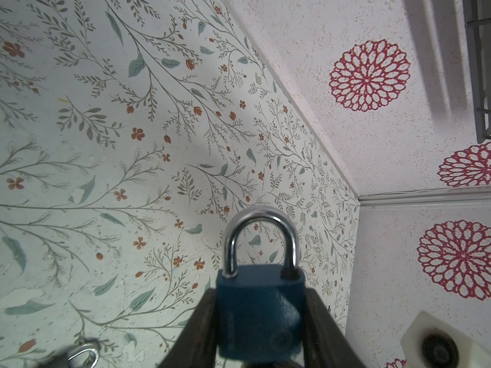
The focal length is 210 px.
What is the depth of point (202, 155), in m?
0.346
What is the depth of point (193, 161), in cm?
33.3
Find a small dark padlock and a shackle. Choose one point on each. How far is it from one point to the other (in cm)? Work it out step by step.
Small dark padlock: at (260, 295), depth ≈ 8.1 cm
Shackle: at (268, 213), depth ≈ 8.4 cm
Difference across the image ≈ 3.0 cm
Depth difference = 8.4 - 8.1 = 0.3 cm
Straight-line distance = √(difference across the image² + depth difference²) = √(3.0² + 0.3²) = 3.0 cm
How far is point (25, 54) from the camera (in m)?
0.215
